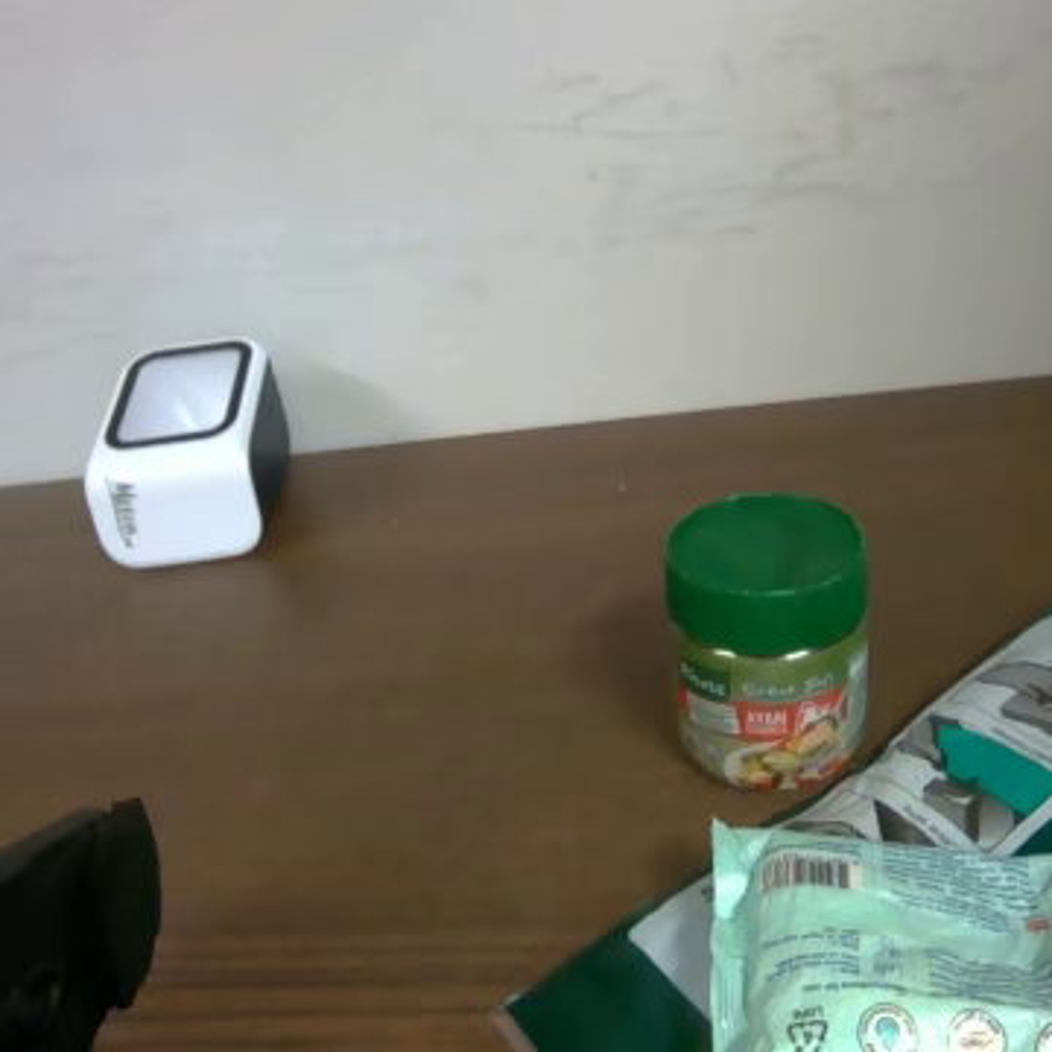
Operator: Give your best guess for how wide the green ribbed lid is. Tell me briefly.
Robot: Roughly 0.061 m.
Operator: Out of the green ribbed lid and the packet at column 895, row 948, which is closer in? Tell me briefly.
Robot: Should be the packet.
